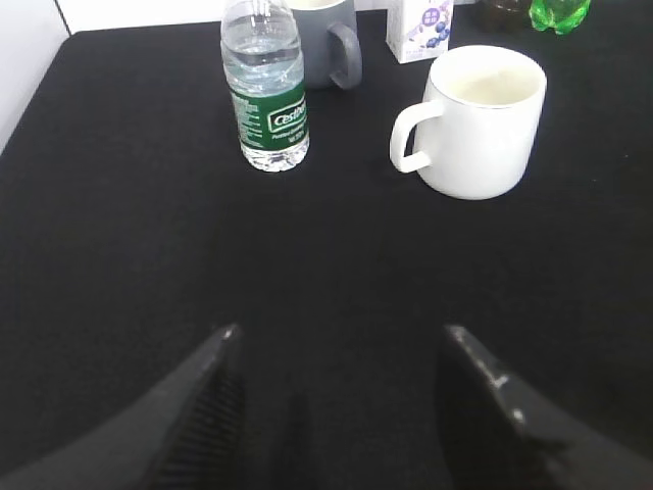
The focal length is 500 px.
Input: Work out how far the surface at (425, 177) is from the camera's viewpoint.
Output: 0.408 metres
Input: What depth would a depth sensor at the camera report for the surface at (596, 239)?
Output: 0.369 metres
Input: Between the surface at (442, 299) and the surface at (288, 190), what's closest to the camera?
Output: the surface at (442, 299)
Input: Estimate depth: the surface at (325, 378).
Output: 0.303 metres
